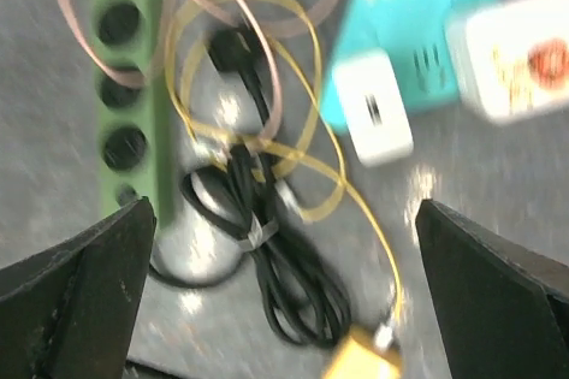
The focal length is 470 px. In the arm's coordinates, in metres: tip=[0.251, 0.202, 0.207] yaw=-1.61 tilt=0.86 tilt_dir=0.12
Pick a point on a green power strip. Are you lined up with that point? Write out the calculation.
Green power strip: pixel (134, 149)
Where the gripper would land if lowered straight down: (336, 167)
Offset right in the image ~ -0.142 m
Offset up in the image ~ 0.013 m
Image right, in the arm's axes = (cos(yaw), sin(yaw)) = (cos(-1.61), sin(-1.61)) = (-0.039, -0.999)
Image up, in the arm's axes = (-sin(yaw), cos(yaw)) = (0.999, -0.039)
Move = offset right * image right + offset up * image up = -0.142 * (-0.039, -0.999) + 0.013 * (0.999, -0.039) = (0.019, 0.141) m
Goal = tip + move = (0.251, 0.202) + (0.019, 0.141) = (0.270, 0.343) m
Distance to move = sqrt(0.019**2 + 0.141**2) = 0.142 m
Lined up (within 0.02 m)? 0.142 >= 0.02, so no
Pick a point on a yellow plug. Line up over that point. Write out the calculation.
Yellow plug: pixel (361, 377)
Where the gripper would land if lowered straight down: (336, 167)
Offset right in the image ~ 0.020 m
Offset up in the image ~ -0.142 m
Image right, in the arm's axes = (cos(yaw), sin(yaw)) = (cos(-1.61), sin(-1.61)) = (-0.039, -0.999)
Image up, in the arm's axes = (-sin(yaw), cos(yaw)) = (0.999, -0.039)
Move = offset right * image right + offset up * image up = 0.020 * (-0.039, -0.999) + (-0.142) * (0.999, -0.039) = (-0.143, -0.014) m
Goal = tip + move = (0.251, 0.202) + (-0.143, -0.014) = (0.108, 0.188) m
Distance to move = sqrt((-0.143)**2 + (-0.014)**2) = 0.144 m
Already lined up (within 0.02 m)? 0.144 >= 0.02, so no
